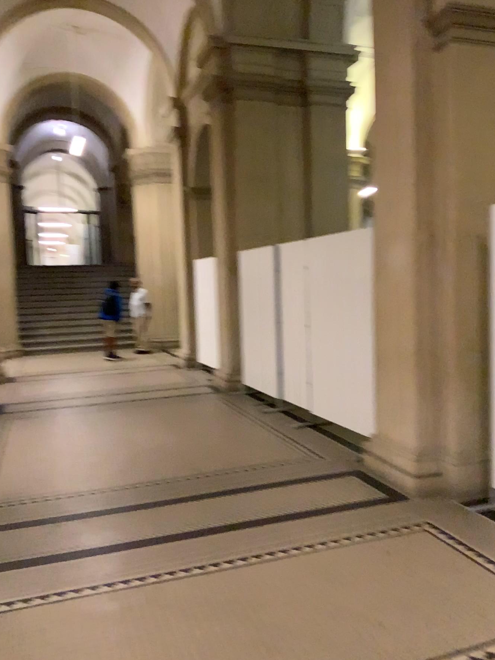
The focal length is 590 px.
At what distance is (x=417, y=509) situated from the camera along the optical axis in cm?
386

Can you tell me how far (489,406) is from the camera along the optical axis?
400cm

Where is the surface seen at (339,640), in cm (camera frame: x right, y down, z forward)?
(38, 130, 247)

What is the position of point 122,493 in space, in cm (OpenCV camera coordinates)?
(-91, 119, 432)

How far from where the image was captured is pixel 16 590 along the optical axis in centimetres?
298

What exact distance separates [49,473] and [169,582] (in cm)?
217

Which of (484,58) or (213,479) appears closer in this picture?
(484,58)

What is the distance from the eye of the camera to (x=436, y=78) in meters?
3.89

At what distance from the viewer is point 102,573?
3.11 meters

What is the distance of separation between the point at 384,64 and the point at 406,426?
256 centimetres

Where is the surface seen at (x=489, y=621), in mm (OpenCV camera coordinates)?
(1055, 1267, 2572)

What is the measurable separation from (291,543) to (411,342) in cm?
166

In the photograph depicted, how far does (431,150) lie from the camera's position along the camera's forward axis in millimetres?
4011

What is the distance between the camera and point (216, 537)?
3528 mm

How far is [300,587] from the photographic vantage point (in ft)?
9.53

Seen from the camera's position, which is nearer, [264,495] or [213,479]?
[264,495]

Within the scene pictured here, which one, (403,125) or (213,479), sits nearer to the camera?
(403,125)

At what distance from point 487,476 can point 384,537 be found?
3.44ft

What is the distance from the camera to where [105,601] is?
2.84 metres

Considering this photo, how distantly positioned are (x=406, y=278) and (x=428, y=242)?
293mm

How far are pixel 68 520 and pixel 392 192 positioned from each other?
3.15 metres
